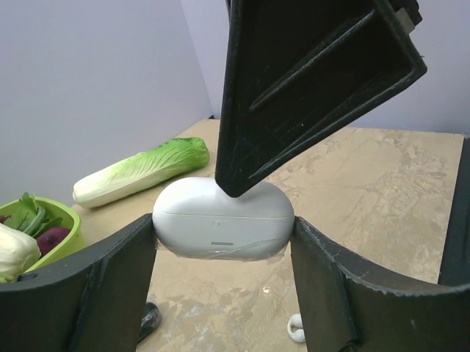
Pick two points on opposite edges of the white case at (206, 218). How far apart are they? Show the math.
Physical size: about 6.5 cm
Edges: (152, 216), (293, 222)
Apparent size = sqrt((293 - 152)^2 + (222 - 216)^2) = 141 px
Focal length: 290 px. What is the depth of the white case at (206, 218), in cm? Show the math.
Depth = focal length * physical size / apparent size = 290 * 6.5 / 141 = 13.4 cm
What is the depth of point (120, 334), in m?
0.101
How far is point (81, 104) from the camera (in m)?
0.642
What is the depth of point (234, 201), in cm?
12.8
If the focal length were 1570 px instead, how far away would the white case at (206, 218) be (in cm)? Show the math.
Depth = focal length * physical size / apparent size = 1570 * 6.5 / 141 = 72.4 cm
